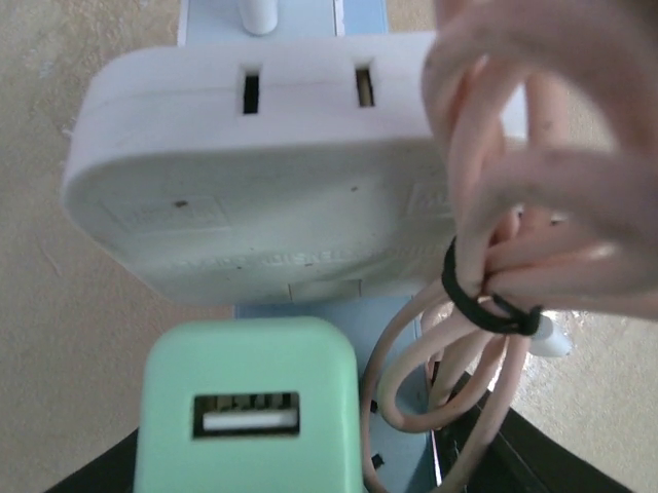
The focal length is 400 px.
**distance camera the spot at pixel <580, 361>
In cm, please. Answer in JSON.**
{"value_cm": 15.4}

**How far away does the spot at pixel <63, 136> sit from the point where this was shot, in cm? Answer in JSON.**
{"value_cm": 13.8}

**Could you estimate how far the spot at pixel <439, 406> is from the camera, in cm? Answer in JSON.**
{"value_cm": 8.0}

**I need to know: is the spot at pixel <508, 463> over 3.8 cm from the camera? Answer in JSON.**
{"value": true}

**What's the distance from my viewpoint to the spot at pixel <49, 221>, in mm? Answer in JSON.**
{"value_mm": 134}

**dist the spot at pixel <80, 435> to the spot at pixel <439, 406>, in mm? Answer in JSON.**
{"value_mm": 116}

